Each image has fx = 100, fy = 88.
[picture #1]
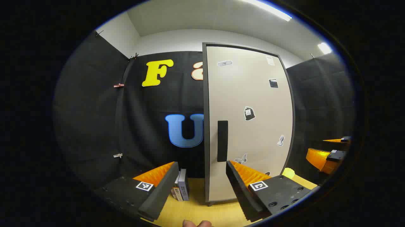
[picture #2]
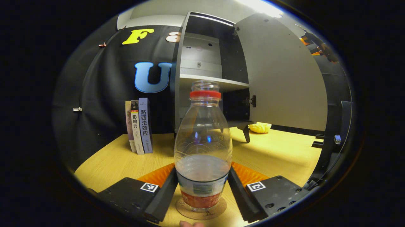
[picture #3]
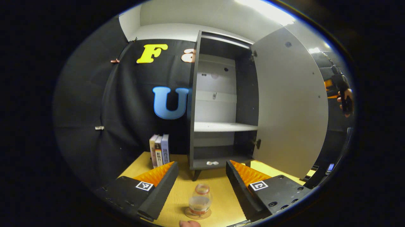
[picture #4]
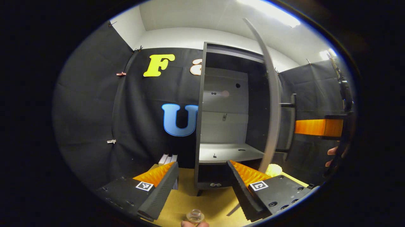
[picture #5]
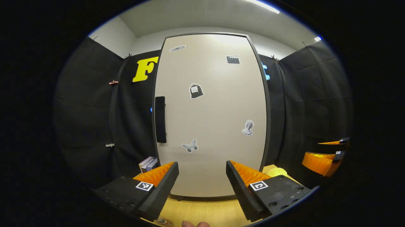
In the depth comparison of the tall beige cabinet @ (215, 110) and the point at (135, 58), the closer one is the tall beige cabinet @ (215, 110).
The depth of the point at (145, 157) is 77.4 centimetres.
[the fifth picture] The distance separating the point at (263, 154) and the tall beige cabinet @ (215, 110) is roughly 24.3 centimetres.
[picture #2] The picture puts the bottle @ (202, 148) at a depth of 8.5 centimetres.
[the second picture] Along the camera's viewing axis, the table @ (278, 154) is 31.7 centimetres out.
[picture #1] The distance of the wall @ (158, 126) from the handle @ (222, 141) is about 64.6 centimetres.
